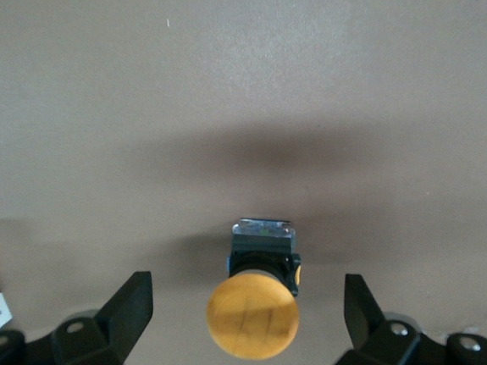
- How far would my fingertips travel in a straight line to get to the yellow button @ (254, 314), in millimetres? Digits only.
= 30
